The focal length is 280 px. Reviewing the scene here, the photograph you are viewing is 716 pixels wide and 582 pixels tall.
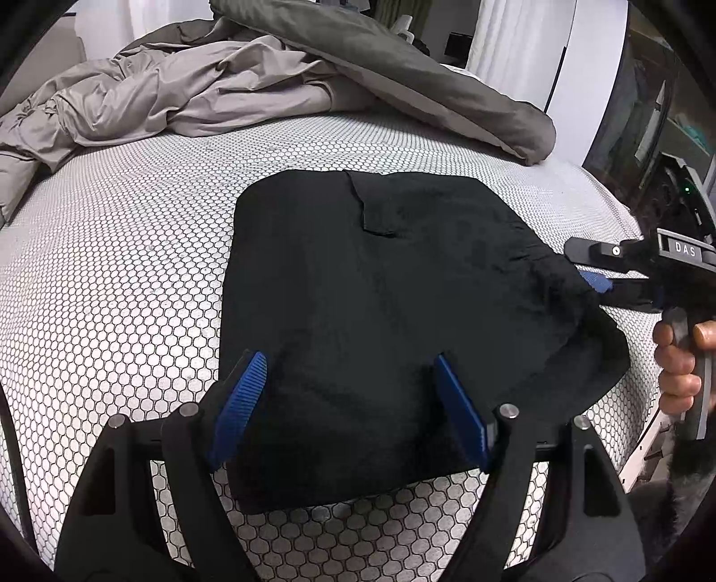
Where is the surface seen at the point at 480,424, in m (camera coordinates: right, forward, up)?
(0.039, 0.070, -0.041)

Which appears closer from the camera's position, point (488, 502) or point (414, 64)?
point (488, 502)

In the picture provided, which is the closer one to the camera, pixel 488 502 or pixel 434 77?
pixel 488 502

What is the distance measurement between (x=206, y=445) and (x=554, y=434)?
0.107 meters

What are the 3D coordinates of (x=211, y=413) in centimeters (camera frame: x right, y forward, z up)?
(-4.4, 7.3, -3.9)

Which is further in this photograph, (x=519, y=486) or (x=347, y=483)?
(x=347, y=483)

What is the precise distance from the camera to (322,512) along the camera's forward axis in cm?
10.3

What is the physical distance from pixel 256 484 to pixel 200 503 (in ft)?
0.226

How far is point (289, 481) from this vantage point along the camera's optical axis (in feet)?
0.320

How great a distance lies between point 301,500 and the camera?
0.094m

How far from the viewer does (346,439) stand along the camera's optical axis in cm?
10.9

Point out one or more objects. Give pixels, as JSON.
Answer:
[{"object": "mattress", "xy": [112, 269]}]

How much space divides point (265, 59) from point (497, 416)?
0.652 meters

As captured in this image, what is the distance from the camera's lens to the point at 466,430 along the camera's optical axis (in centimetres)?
7.6

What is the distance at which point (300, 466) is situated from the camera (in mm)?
102

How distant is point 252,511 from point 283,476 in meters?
0.025

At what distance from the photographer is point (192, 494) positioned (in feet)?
0.136

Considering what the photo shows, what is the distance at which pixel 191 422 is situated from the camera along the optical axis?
6.6 cm
